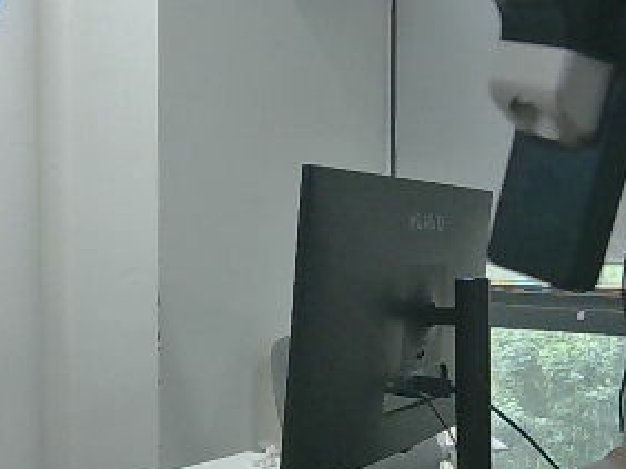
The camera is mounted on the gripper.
Query: Along the viewing direction, how far away is the spot at pixel (105, 370)? Measure in cm. Roughly is fine. Write numbers in words.
Result: two hundred forty-seven centimetres
Query: Quick one: depth of the spot at pixel (616, 452)? Measure in cm. Roughly is fine. Write numbers in words.
Result: one hundred twenty-nine centimetres
Query: Give the depth of the spot at pixel (94, 390) relative to the camera. Measure in cm. Roughly is fine. Write numbers in words.
Result: two hundred forty-nine centimetres
Query: How far away does the spot at pixel (327, 112) sit from the point where this was shot? Measure in cm. Roughly is fine. Write numbers in words.
Result: two hundred ninety centimetres
Query: Is the spot at pixel (38, 85) at less than 400 centimetres from the camera? Answer yes or no.
Result: yes
